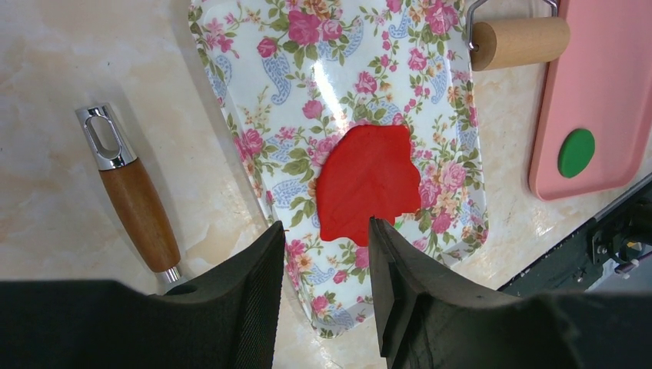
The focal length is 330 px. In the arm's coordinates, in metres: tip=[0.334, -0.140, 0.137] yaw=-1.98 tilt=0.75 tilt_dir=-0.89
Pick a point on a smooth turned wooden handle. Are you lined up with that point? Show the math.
Smooth turned wooden handle: pixel (128, 182)
Spot straight below the gripper: (269, 177)
Error right in the picture ~ -0.091 m
Error up in the picture ~ 0.009 m
Picture right, in the arm's axes = (cos(yaw), sin(yaw)) = (cos(-1.98), sin(-1.98)) = (-0.398, -0.917)
Picture up, in the arm's axes = (-sin(yaw), cos(yaw)) = (0.917, -0.398)
Move = error right * picture right + error up * picture up = -0.091 * (-0.398, -0.917) + 0.009 * (0.917, -0.398) = (0.044, 0.080) m
New position = tip + move = (0.334, -0.140) + (0.044, 0.080) = (0.378, -0.060) m
Length of the move = sqrt(0.044**2 + 0.080**2) = 0.091 m
Lined up (within 0.02 m)? 0.091 >= 0.02, so no
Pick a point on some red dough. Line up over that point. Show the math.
Red dough: pixel (367, 181)
Spot straight below the gripper: (269, 177)
Error right in the picture ~ 0.085 m
Error up in the picture ~ -0.009 m
Picture right, in the arm's axes = (cos(yaw), sin(yaw)) = (cos(-1.98), sin(-1.98)) = (-0.398, -0.917)
Picture up, in the arm's axes = (-sin(yaw), cos(yaw)) = (0.917, -0.398)
Move = error right * picture right + error up * picture up = 0.085 * (-0.398, -0.917) + (-0.009) * (0.917, -0.398) = (-0.042, -0.074) m
New position = tip + move = (0.334, -0.140) + (-0.042, -0.074) = (0.292, -0.214) m
Length of the move = sqrt((-0.042)**2 + (-0.074)**2) = 0.085 m
Already lined up (within 0.02 m)? 0.085 >= 0.02, so no
